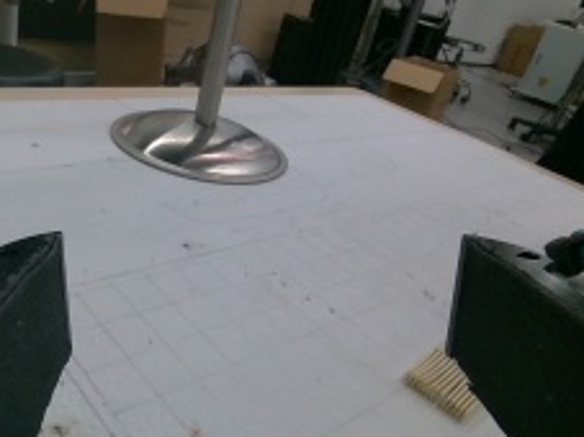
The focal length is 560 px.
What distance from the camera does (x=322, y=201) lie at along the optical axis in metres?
0.43

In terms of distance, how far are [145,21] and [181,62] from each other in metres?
0.64

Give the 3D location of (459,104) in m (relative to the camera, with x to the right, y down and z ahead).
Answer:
(1.169, -0.812, 4.243)

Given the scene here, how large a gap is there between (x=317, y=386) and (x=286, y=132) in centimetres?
35.3

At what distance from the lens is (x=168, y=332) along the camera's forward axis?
24.9 cm

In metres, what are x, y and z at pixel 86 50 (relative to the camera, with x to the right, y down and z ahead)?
(-1.025, -0.843, 2.696)

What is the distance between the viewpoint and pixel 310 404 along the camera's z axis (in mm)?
236

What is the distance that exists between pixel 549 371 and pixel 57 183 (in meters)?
0.32

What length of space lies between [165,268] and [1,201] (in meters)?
0.11

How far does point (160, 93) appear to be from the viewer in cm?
57.4

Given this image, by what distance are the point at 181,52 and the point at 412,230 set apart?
2.81m

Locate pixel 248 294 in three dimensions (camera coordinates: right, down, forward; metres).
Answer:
(-0.024, 0.040, 0.294)

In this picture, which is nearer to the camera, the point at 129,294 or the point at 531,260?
the point at 531,260

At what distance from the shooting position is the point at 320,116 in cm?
64.4

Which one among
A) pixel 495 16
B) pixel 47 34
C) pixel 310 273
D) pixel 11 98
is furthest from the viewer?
pixel 495 16

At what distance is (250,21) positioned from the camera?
333.4 cm

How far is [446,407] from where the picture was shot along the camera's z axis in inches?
10.23

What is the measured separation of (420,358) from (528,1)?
5736mm

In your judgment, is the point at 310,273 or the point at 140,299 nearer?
the point at 140,299

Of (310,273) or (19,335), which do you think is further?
(310,273)

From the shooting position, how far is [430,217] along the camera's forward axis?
46.1 cm

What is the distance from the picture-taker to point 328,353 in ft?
0.89

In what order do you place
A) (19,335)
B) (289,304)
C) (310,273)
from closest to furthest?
(19,335) → (289,304) → (310,273)
